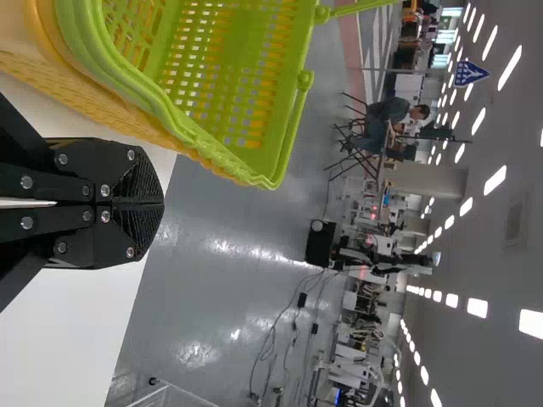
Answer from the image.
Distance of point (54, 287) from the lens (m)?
0.4 meters.
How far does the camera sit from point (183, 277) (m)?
1.9 meters.
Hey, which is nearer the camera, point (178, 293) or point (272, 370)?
Point (178, 293).
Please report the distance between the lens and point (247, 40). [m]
0.4 meters.
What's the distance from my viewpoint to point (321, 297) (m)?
6.0 meters.
